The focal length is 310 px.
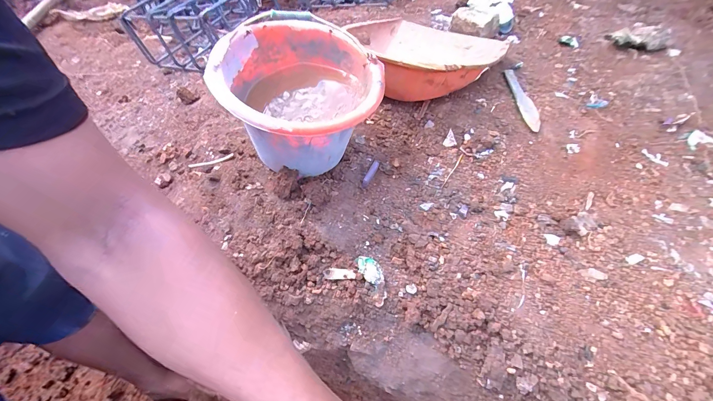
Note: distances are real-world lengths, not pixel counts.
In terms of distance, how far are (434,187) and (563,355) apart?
336 millimetres

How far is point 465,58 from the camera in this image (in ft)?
3.087

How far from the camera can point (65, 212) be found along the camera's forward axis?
0.173 metres

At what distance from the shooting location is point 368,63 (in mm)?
551

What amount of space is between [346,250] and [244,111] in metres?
0.265

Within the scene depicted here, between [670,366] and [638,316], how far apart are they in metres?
0.067

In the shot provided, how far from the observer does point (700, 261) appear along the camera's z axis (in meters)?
0.528

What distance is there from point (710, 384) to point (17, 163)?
2.435ft

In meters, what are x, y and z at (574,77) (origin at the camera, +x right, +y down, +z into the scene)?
(0.635, -0.358, 0.904)

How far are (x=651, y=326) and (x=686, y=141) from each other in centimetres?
52.2

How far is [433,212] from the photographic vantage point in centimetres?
58.1

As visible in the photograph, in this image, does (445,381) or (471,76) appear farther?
(471,76)

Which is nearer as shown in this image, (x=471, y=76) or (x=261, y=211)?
(x=261, y=211)

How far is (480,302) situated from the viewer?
1.535ft

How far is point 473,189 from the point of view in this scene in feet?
2.092

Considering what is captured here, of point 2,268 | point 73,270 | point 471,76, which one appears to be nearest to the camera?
point 73,270

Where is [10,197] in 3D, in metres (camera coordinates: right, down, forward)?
(-0.189, -0.002, 0.170)

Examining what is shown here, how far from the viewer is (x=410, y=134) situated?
730 millimetres

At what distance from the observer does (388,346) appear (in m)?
0.472

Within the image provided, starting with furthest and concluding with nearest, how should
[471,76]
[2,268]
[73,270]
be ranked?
[471,76] > [2,268] > [73,270]

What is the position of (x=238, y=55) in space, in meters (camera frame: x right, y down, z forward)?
(-0.211, -0.261, 0.557)

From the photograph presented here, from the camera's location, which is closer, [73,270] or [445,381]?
[73,270]

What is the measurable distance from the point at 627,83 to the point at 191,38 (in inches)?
55.43
